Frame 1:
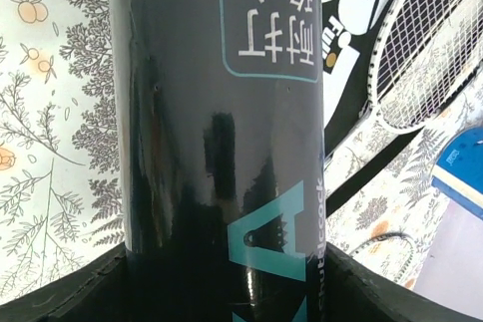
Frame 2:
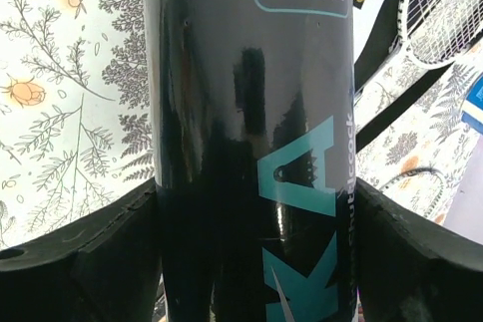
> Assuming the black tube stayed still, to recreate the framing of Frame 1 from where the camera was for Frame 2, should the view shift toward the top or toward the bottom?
Toward the top
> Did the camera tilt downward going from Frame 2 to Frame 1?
No
